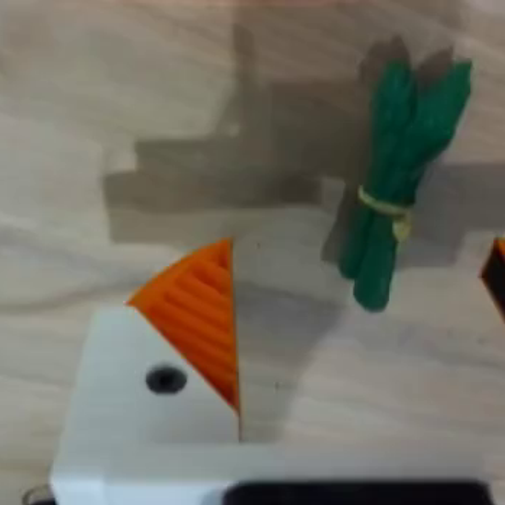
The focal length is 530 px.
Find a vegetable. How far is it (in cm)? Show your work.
Position in the image: (398, 183)
Endpoints: (347, 278), (426, 79)
Apparent span = √((426 - 347)² + (278 - 79)²) = 214 px
Physical span ≈ 9.0 cm
Distance from the camera = focal length · physical span / apparent span = 530 · 9.0 / 214 = 22.3 cm
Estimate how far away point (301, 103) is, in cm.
21.2
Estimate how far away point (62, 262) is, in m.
0.236
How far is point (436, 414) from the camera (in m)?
0.308
